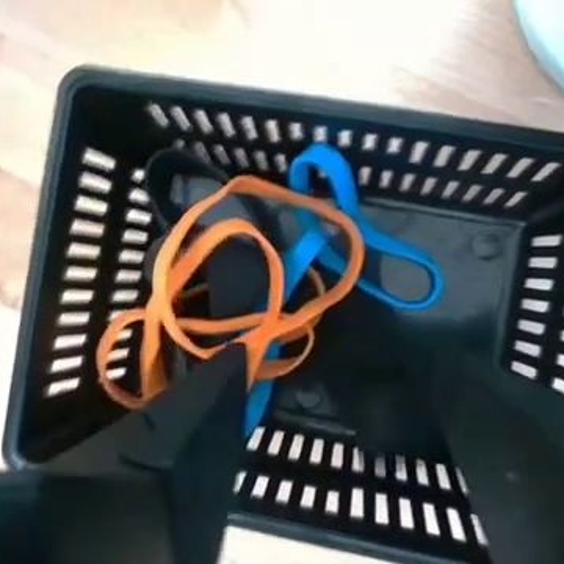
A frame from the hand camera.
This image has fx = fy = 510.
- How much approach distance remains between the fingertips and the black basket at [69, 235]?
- The remaining forward travel before the fingers are even with the black basket at [69, 235] is 4.5 centimeters.
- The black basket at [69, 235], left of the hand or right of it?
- In the photo, the black basket at [69, 235] is found to the left of the gripper.
